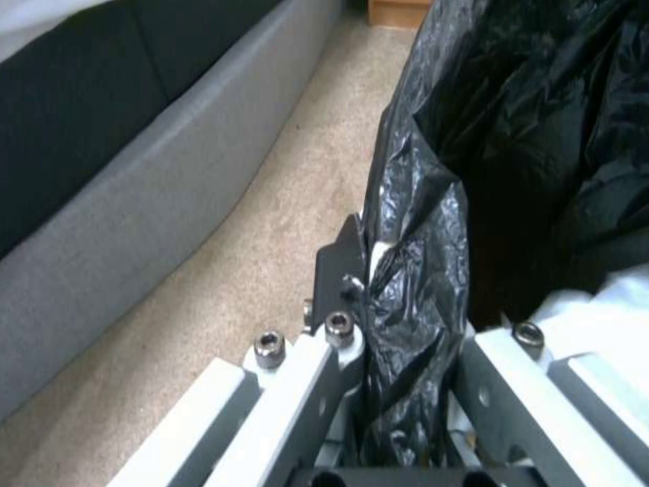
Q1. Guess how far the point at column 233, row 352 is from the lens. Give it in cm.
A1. Around 50.0 centimeters.

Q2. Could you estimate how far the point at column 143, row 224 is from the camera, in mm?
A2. Somewhere near 519 millimeters.

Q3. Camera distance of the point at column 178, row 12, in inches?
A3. I'd estimate 19.5 inches.

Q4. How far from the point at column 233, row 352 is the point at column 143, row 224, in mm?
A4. Estimated: 201 millimeters.

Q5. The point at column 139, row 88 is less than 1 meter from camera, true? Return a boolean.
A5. True

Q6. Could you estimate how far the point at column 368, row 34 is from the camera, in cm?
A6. 101.3 centimeters, roughly.

